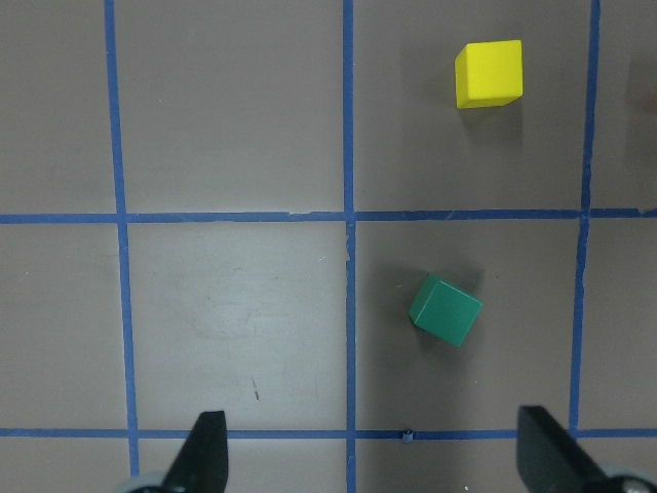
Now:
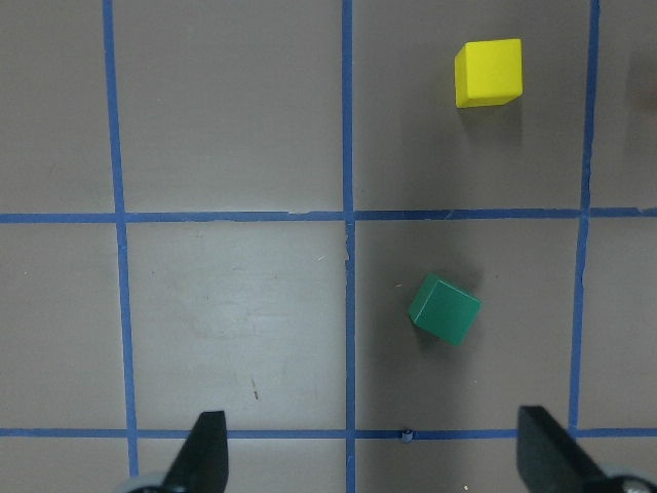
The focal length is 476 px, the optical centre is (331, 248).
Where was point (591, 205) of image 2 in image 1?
[592, 206]
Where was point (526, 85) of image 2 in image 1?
[526, 87]
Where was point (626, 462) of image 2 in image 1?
[626, 463]
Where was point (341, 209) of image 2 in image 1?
[342, 209]
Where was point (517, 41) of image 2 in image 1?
[518, 42]
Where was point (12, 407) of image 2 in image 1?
[13, 407]
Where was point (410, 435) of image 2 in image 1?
[410, 436]
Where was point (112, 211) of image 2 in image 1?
[113, 211]
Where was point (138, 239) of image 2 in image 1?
[139, 240]
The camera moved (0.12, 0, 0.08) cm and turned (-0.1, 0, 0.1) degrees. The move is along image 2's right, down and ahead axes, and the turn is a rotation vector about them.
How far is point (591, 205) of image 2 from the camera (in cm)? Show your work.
Same point in image 1: (592, 206)
Lens distortion: small
Without the rotation = (592, 206) rotated by (0.1, 0, -0.1) degrees = (592, 205)
Parallax in x = 592 - 591 = 1 px, too small to triangulate
Estimated depth ≈ 48.7 cm
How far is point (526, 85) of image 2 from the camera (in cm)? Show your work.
Same point in image 1: (526, 87)
Lens distortion: small
Without the rotation = (526, 87) rotated by (0.1, 0, -0.1) degrees = (526, 86)
Parallax in y = 86 - 85 = 1 px, too small to triangulate
Estimated depth ≈ 47.5 cm
